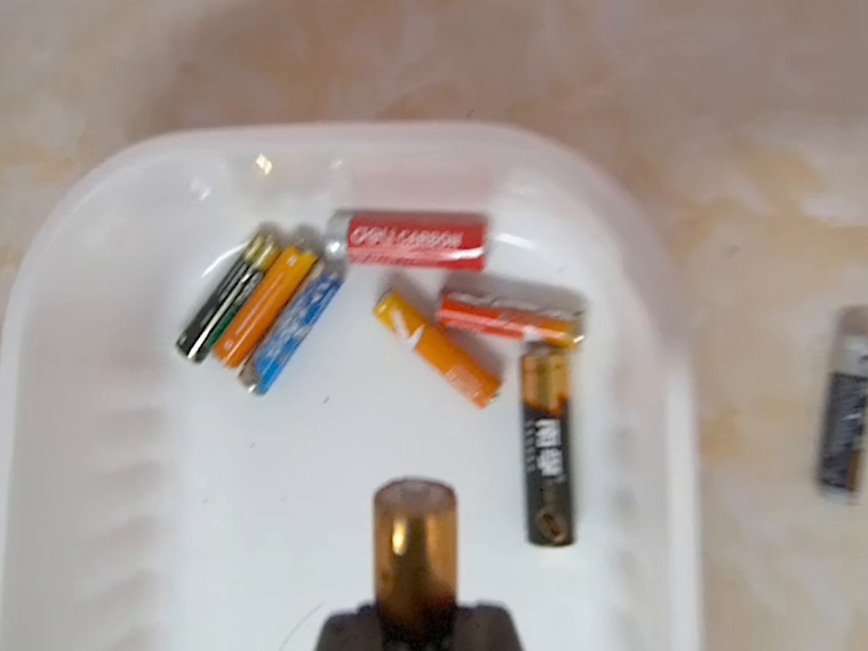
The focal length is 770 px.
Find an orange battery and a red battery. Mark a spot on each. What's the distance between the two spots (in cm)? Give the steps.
Orange battery: pixel (391, 310), depth ~ 23.2 cm
Red battery: pixel (383, 238), depth ~ 23.0 cm
Gap in the image plane ~ 2.0 cm
Depth gap = 23.2 - 23.0 = 0.2 cm
Straight-line distance = sqrt(gap in the image plane**2 + depth gap**2) = sqrt(2.0**2 + 0.2**2) = 2.0 cm
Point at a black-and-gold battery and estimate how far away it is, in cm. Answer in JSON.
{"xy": [543, 372], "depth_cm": 21.9}
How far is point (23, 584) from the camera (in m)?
0.193
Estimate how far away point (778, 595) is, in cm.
21.4
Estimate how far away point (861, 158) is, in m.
0.223
